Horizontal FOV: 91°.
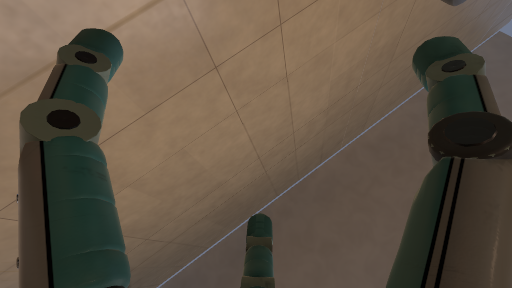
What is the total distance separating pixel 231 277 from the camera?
4.65 metres

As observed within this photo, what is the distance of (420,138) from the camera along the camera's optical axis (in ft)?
16.66

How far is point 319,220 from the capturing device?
478.1 cm

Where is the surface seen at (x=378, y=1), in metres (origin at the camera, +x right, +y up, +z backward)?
(1.084, 1.261, -2.218)

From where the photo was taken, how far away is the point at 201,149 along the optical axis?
2290 mm

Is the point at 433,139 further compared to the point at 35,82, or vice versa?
the point at 35,82

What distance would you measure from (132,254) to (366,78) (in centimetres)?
370.5

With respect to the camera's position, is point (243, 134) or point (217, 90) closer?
point (217, 90)

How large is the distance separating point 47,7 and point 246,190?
3.10 m

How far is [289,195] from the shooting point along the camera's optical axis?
16.691ft

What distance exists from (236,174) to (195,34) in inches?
77.70

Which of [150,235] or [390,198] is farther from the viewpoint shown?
[390,198]

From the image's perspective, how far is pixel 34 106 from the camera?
6.5cm

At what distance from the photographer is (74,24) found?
1.07 m

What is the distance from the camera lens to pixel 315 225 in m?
4.76

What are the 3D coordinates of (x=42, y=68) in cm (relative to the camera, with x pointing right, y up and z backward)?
(-95.2, 33.7, -111.8)

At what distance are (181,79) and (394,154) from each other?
4.78 meters

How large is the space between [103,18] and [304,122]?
2450mm

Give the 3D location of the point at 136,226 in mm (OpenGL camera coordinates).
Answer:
(-1249, -862, -2621)

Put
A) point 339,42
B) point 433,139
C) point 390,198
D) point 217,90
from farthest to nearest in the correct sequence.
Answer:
point 390,198 > point 339,42 > point 217,90 > point 433,139

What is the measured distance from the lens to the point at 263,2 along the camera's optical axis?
153.6 cm

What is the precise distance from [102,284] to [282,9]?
1.87m

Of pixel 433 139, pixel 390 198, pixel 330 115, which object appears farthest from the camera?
pixel 390 198
